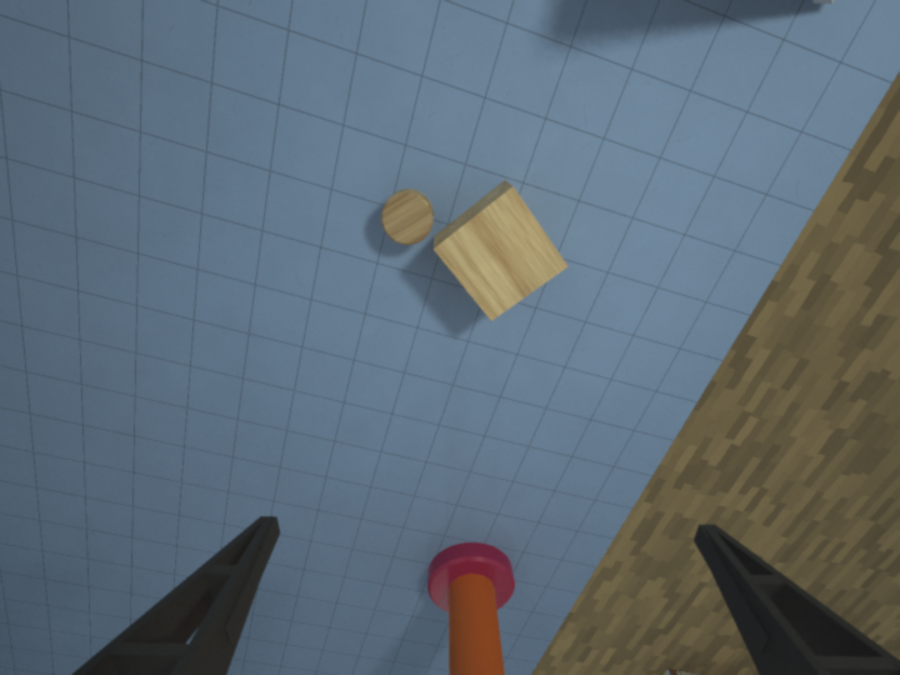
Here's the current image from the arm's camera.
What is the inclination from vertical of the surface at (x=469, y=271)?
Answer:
around 90 degrees
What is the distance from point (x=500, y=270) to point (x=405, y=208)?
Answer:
around 0.076 meters
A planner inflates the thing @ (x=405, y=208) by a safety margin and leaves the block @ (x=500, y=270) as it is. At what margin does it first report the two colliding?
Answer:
around 0.006 meters
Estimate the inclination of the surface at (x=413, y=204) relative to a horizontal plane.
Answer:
around 1 degree
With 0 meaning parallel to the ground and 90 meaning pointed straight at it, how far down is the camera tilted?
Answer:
around 66 degrees
